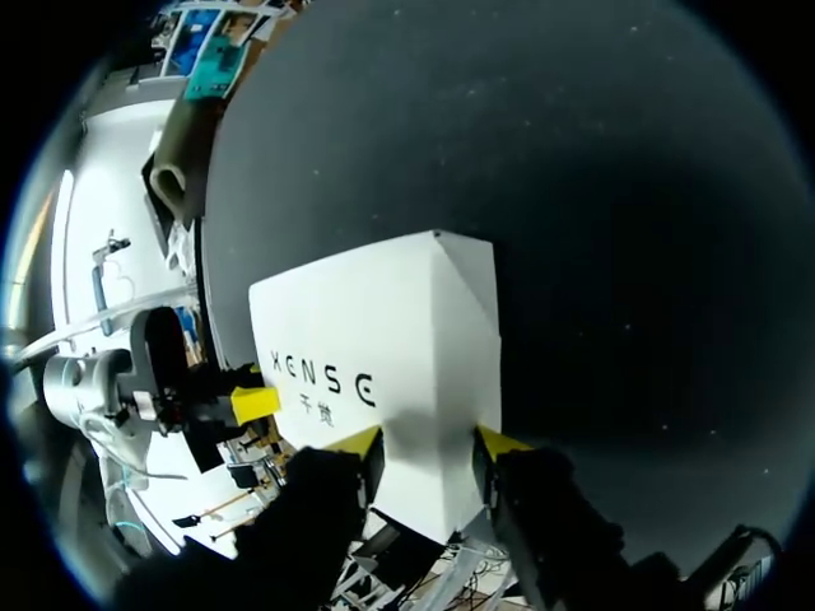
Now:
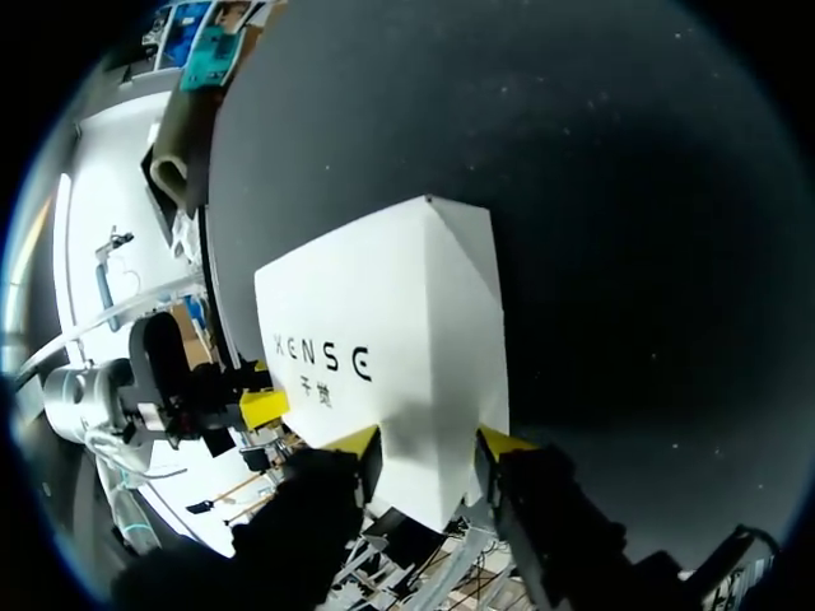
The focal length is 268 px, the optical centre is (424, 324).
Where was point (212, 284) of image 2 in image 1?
[204, 297]
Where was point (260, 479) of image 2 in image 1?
[248, 497]
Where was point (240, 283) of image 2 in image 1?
[233, 296]
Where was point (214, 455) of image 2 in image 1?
[202, 470]
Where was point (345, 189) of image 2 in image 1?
[334, 201]
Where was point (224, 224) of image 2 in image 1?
[220, 236]
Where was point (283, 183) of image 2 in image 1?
[278, 197]
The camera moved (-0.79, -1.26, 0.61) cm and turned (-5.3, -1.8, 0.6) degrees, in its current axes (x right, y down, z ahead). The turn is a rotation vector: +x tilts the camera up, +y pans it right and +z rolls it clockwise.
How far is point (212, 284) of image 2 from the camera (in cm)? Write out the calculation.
In image 1: (204, 297)
Lens distortion: too large to triangulate
Depth ≈ 95.1 cm
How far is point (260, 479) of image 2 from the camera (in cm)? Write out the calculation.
In image 1: (248, 497)
Lens distortion: too large to triangulate
Depth ≈ 238.9 cm
